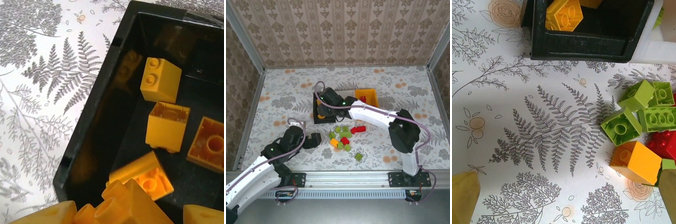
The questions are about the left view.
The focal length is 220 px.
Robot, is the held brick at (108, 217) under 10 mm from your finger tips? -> No
